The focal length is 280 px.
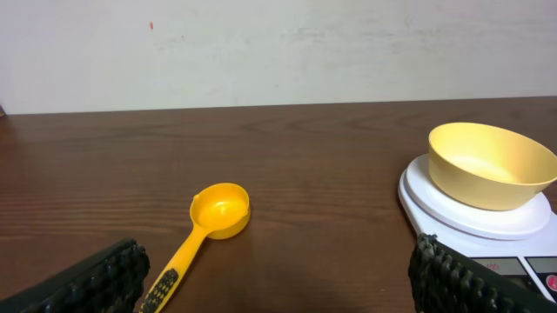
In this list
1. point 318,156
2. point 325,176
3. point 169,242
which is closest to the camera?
point 169,242

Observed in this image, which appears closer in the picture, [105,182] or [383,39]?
[105,182]

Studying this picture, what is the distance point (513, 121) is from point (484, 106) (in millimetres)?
69

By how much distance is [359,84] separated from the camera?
1.969 ft

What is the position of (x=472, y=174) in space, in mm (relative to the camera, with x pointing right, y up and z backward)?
(177, -16, -260)

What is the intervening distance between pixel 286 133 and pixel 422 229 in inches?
10.98

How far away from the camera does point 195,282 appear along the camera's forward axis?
0.26 meters

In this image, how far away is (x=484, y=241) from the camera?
0.27 metres

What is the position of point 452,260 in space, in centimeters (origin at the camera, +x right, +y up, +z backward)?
(4.7, -2.8, -7.7)

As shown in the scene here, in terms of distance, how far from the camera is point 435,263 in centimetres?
8.3

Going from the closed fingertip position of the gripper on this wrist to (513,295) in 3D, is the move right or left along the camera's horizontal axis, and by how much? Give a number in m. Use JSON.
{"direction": "right", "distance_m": 0.051}

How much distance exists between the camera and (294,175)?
0.40 meters

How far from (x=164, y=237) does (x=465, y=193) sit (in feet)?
1.04

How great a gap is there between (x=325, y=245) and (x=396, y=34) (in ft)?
1.50

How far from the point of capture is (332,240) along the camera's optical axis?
299mm

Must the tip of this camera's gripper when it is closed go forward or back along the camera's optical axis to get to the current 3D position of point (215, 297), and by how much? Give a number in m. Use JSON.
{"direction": "forward", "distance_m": 0.154}

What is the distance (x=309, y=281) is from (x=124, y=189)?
0.28 m

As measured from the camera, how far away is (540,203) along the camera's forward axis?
28.4 centimetres

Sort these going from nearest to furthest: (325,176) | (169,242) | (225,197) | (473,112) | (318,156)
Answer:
1. (169,242)
2. (225,197)
3. (325,176)
4. (318,156)
5. (473,112)

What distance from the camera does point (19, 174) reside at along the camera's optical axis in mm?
421

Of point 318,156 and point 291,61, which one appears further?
point 291,61

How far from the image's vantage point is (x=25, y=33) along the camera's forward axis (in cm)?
51.9

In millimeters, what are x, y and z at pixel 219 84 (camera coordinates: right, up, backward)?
(-127, 150, -586)

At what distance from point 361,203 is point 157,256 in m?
0.23

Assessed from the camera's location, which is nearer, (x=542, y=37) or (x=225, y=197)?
(x=225, y=197)

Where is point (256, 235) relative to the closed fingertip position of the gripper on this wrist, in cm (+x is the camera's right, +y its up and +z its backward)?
(-2.6, -5.2, -21.2)

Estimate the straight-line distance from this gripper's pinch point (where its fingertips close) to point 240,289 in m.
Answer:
0.18
